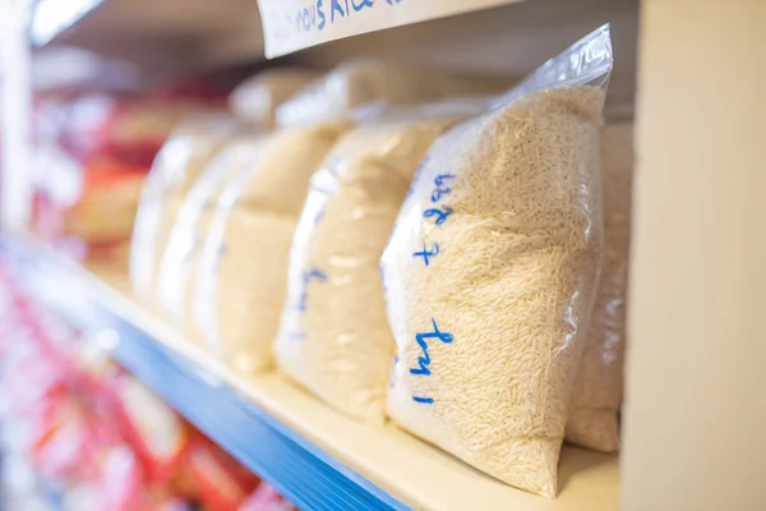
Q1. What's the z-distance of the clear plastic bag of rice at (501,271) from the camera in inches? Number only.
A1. 19.0

